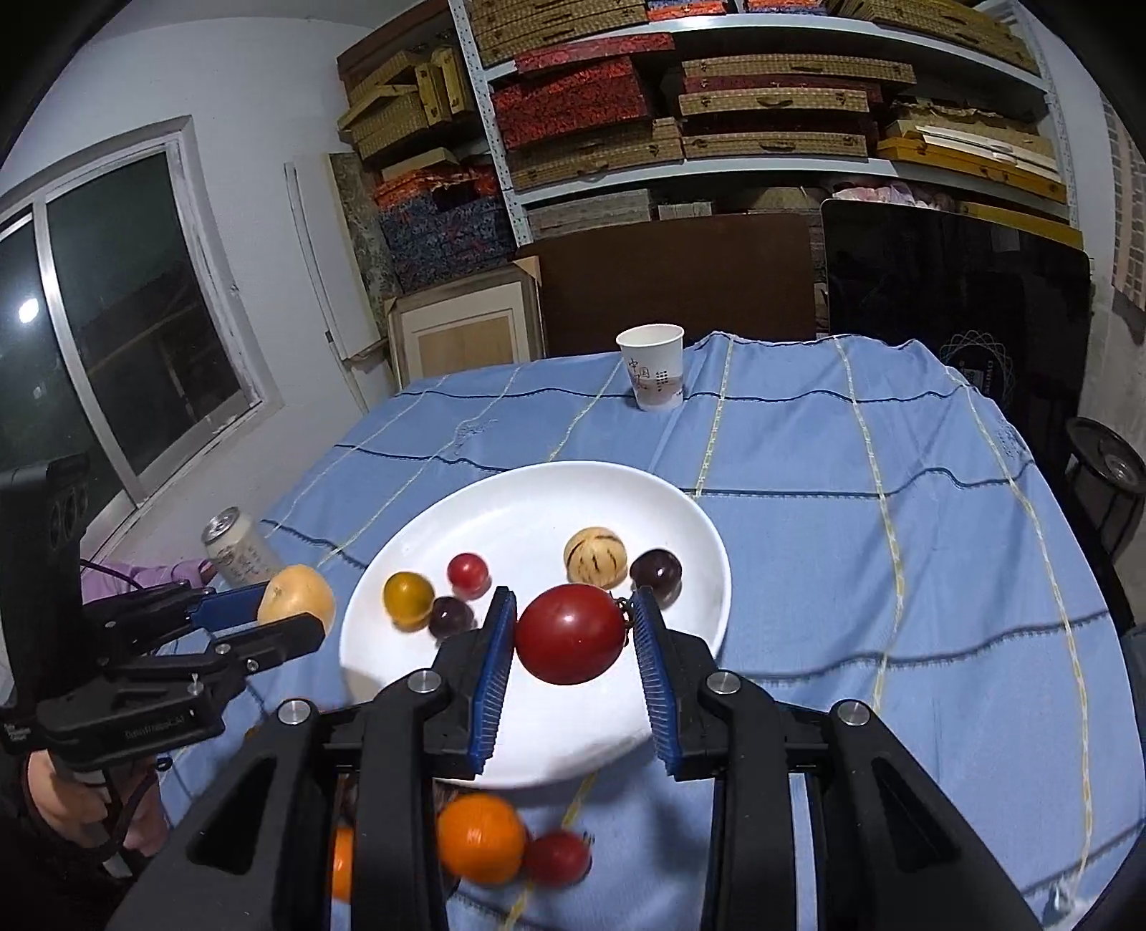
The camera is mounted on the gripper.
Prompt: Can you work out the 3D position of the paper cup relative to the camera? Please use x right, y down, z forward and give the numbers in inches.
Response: (3.1, -5.6, 16.7)

